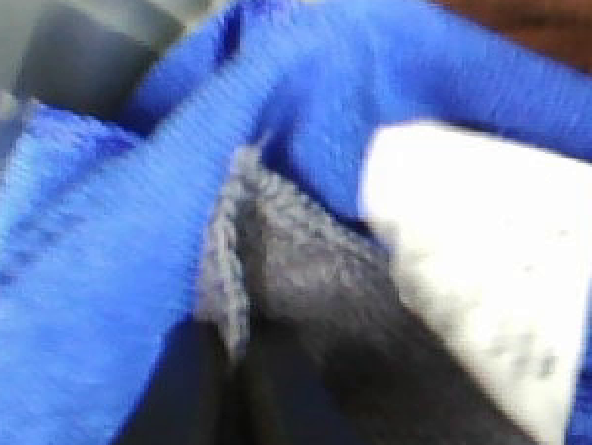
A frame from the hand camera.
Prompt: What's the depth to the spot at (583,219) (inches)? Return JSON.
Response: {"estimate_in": 5.1}

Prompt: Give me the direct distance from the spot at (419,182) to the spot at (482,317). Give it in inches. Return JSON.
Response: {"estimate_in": 0.8}

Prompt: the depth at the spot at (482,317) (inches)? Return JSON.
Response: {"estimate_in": 5.0}

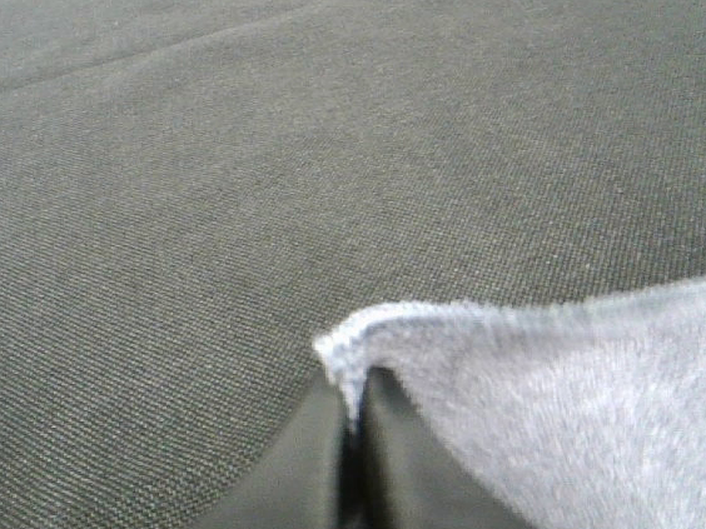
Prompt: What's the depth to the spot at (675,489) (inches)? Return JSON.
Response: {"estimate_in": 6.5}

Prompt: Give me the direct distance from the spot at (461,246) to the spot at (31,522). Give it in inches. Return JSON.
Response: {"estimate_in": 6.3}

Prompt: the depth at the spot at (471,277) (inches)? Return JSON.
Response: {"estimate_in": 8.4}

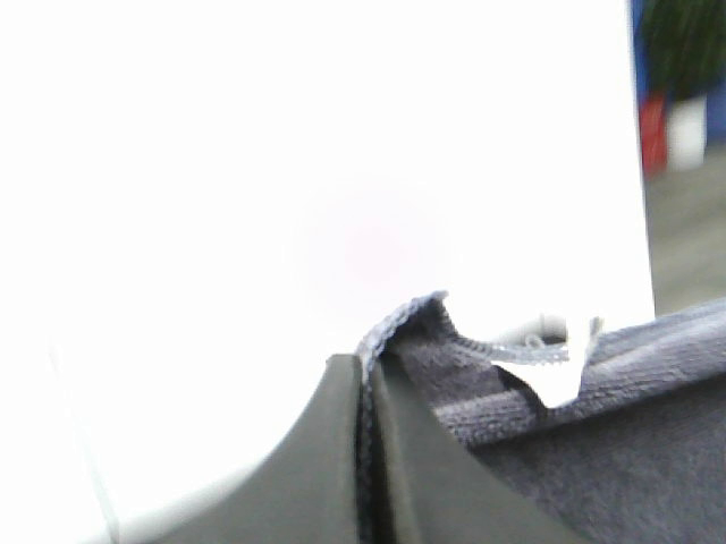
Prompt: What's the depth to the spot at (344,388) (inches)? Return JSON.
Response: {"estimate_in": 3.9}

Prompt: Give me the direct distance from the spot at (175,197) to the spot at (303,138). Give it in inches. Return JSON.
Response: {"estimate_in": 4.7}

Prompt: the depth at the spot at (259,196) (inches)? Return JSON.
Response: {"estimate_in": 19.1}

